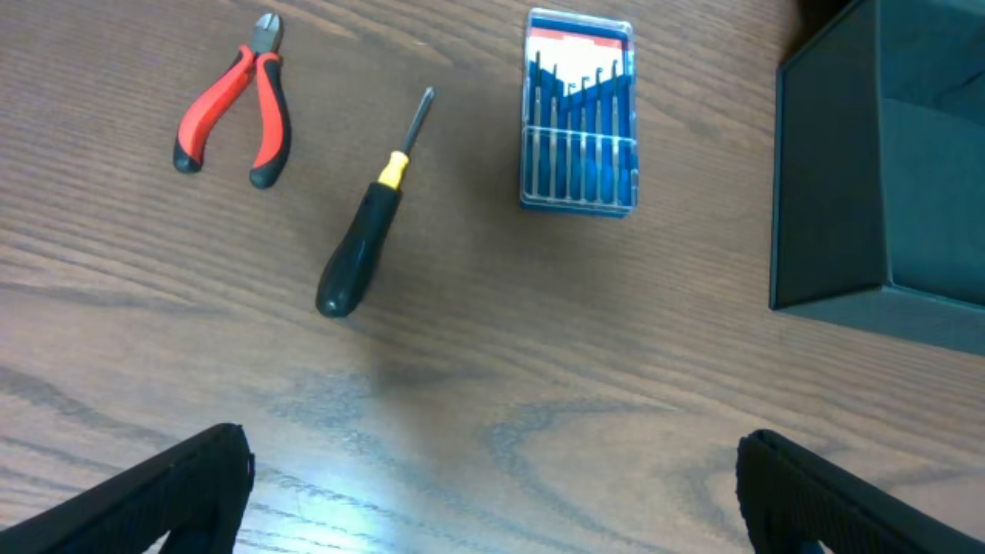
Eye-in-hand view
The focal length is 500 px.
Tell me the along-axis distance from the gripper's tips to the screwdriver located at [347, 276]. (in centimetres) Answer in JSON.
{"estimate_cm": 16.2}
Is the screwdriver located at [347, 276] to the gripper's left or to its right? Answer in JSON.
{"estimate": "left"}
